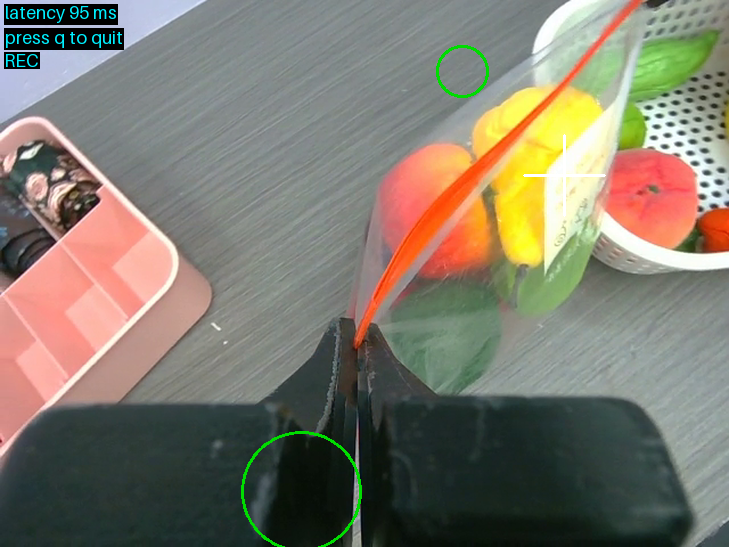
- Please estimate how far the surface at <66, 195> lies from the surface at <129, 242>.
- About 6.9 cm, straight-line.
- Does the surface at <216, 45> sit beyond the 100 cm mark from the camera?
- Nope
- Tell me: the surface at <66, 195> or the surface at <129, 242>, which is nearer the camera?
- The surface at <66, 195>.
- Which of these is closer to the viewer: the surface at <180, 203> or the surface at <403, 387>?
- The closer one is the surface at <403, 387>.
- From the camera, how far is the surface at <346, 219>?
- Close to 40.9 cm.
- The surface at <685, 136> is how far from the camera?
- It's roughly 38.5 cm from the lens.
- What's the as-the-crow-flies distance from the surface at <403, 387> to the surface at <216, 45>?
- Estimated: 53.0 cm.
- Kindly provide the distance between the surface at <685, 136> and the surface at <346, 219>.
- Close to 30.6 cm.
